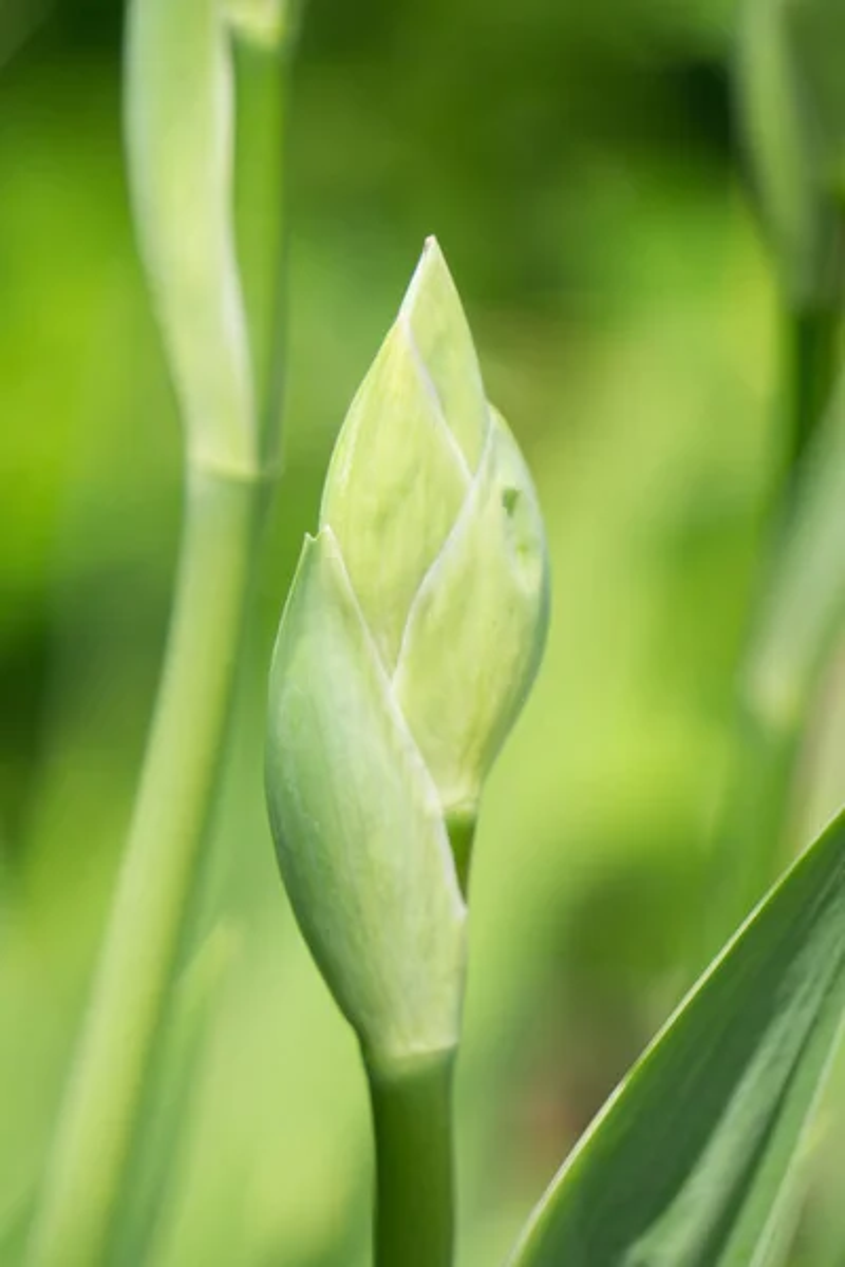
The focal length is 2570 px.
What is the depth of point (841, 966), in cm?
24.4
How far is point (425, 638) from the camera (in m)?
0.237
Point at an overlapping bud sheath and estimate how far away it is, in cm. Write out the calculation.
Location: (406, 672)
Opposite edges: (368, 1046), (438, 248)
Apparent size = √((438 − 368)² + (1046 − 248)²) = 801 px
Actual size ≈ 7.4 cm
Depth = focal length × actual size / apparent size = 2570 × 7.4 / 801 = 23.7 cm
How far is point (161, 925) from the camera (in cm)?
30.1
